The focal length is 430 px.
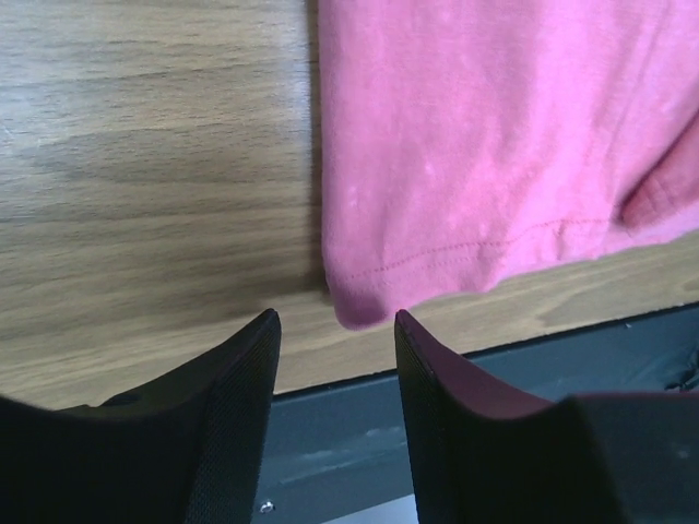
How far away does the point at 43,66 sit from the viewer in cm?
9.5

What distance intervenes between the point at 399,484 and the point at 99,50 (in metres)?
0.274

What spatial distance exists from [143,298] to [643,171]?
0.202m

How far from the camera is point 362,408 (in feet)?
0.698

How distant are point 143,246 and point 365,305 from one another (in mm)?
78

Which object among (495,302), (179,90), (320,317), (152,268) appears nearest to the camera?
(179,90)

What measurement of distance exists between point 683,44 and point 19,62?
0.661 feet

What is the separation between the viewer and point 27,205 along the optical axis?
0.360 feet

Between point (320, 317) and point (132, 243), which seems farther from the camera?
point (320, 317)

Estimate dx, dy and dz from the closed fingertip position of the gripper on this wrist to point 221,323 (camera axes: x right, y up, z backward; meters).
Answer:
(-0.041, -0.001, -0.004)

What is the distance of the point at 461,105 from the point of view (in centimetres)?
13.5

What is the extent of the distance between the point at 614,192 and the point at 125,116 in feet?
0.602

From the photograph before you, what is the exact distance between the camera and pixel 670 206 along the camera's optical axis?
175mm

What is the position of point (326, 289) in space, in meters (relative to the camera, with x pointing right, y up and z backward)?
(-0.010, -0.008, -0.160)

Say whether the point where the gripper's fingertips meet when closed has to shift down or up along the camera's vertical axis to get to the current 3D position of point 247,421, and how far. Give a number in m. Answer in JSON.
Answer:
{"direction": "down", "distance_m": 0.020}

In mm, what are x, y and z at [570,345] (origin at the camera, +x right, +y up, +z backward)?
(127, -45, -246)

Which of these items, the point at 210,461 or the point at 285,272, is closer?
the point at 210,461

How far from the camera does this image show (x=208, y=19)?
0.327 ft

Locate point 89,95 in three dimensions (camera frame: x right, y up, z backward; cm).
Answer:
(-6.3, 4.1, -10.1)

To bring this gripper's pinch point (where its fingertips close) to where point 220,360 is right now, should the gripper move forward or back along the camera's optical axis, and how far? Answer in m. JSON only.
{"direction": "back", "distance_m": 0.050}

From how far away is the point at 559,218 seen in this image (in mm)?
178

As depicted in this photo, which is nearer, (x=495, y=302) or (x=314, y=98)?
(x=314, y=98)

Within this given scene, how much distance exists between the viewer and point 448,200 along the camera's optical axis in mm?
154

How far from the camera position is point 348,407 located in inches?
8.21

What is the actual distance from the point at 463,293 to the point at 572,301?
0.244 feet

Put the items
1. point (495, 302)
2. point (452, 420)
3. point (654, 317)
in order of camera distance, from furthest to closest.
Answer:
point (654, 317), point (495, 302), point (452, 420)

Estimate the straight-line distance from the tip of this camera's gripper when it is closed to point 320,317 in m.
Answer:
0.019
